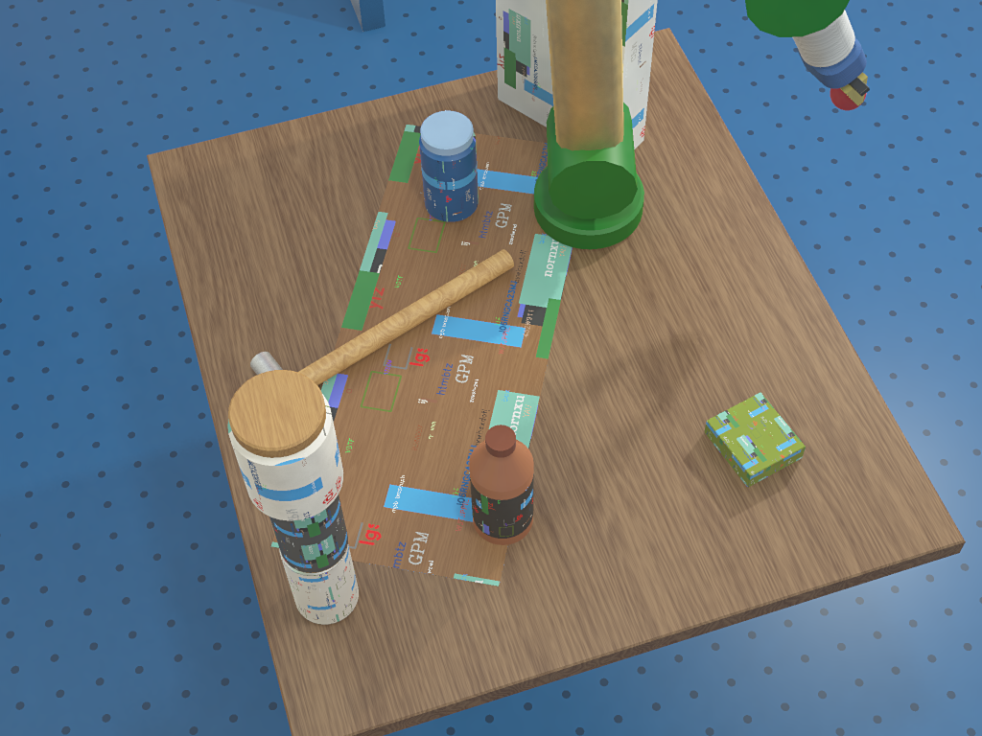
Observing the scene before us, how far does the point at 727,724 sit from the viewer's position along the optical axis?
204.1 centimetres

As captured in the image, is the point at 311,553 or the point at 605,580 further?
the point at 605,580

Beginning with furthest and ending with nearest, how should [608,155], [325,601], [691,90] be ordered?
[691,90]
[608,155]
[325,601]

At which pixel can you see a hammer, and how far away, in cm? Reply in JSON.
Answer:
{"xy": [396, 321], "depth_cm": 163.9}

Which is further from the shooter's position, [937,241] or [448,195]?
[937,241]

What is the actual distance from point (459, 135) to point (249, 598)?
0.88 metres

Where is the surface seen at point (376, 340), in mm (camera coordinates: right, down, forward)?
(-132, -31, 1628)

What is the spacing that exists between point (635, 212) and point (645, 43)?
0.654ft

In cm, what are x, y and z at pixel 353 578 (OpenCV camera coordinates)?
(-13.9, 21.2, 142.5)

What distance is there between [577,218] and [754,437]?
1.170ft

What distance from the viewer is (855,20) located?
2.86 m

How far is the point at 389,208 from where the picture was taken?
1.77 m

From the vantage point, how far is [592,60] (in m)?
1.50

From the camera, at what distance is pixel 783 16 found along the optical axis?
4.583 feet

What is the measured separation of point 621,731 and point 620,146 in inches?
34.63

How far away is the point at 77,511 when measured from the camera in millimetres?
2260

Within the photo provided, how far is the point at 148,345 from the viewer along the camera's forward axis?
2.44m

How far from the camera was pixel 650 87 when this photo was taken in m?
1.88
